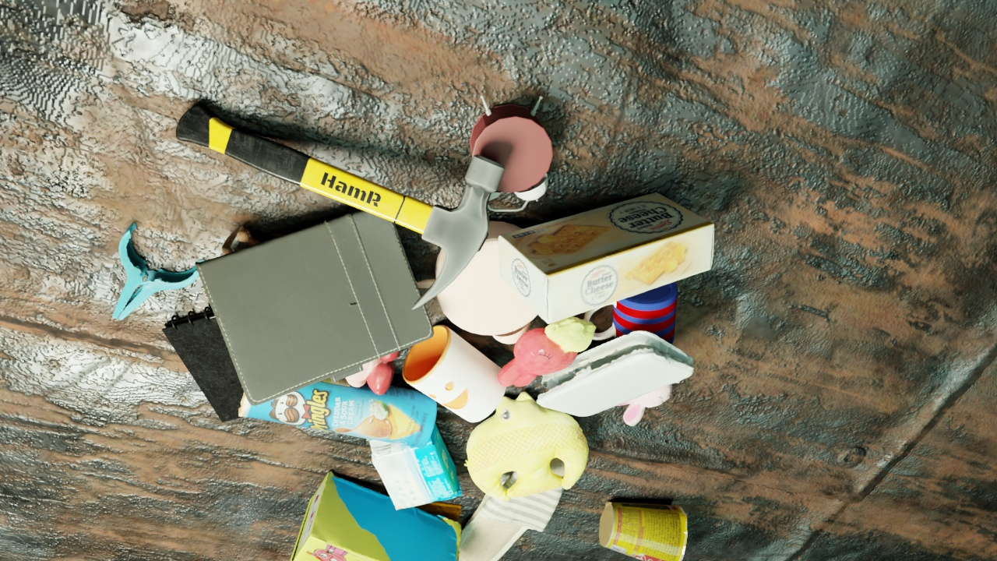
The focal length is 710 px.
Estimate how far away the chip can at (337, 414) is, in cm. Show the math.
Edges: (243, 395), (434, 423)
Real span parallel to the image plane: about 23.7 cm
Span in pixels = sqrt((434 - 243)^2 + (423 - 395)^2) = 193 px
Depth = focal length * real span / span in pixels = 710 * 23.7 / 193 = 87.2 cm
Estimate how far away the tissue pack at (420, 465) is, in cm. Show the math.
Edges: (379, 476), (452, 460)
Real span parallel to the image plane: about 10.3 cm
Span in pixels = sqrt((452 - 379)^2 + (476 - 460)^2) = 75 px
Depth = focal length * real span / span in pixels = 710 * 10.3 / 75 = 97.5 cm
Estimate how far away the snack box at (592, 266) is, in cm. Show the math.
Edges: (508, 284), (713, 224)
Real span parallel to the image plane: about 22.8 cm
Span in pixels = sqrt((713 - 508)^2 + (284 - 224)^2) = 214 px
Depth = focal length * real span / span in pixels = 710 * 22.8 / 214 = 75.6 cm
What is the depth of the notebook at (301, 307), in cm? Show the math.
Edges: (222, 336), (412, 273)
Real span parallel to the image plane: about 21.4 cm
Span in pixels = sqrt((412 - 222)^2 + (336 - 273)^2) = 200 px
Depth = focal length * real span / span in pixels = 710 * 21.4 / 200 = 76.0 cm
